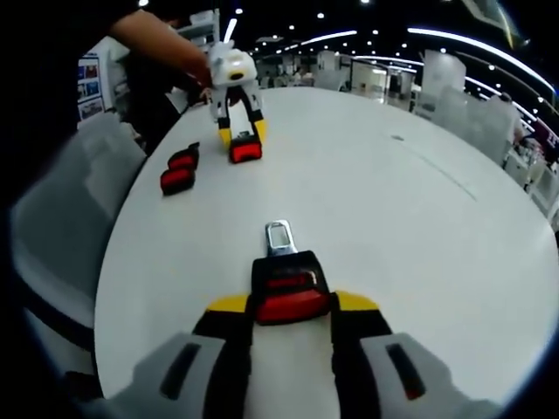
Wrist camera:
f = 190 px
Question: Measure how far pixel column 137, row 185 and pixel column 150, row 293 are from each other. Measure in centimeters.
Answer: 25.3

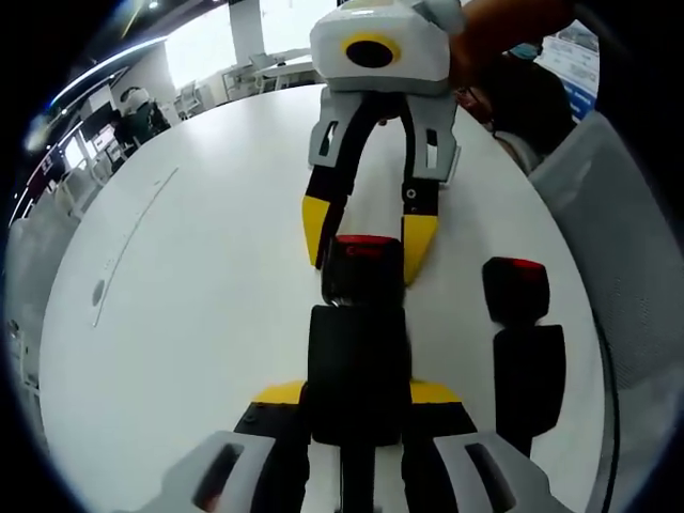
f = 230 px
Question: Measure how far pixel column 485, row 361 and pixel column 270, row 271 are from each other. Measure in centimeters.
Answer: 16.8

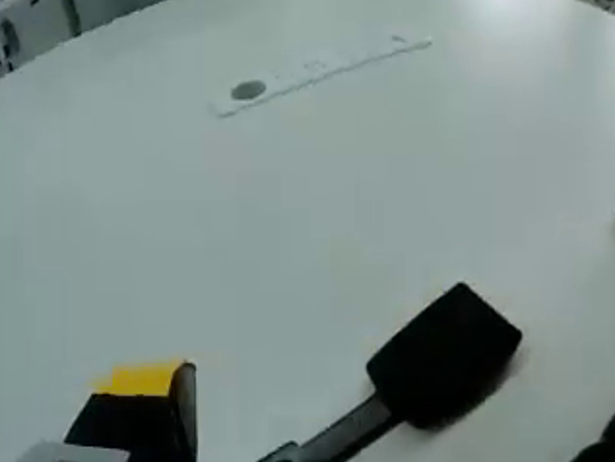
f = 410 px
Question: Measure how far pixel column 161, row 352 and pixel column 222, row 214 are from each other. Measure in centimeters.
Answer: 12.1

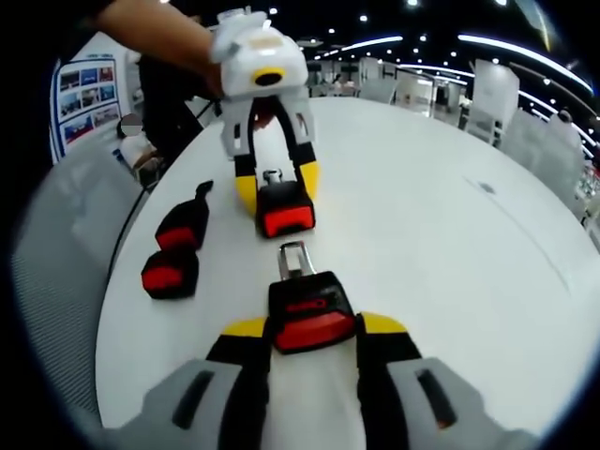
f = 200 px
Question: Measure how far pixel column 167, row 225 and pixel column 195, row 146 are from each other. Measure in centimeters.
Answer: 46.6

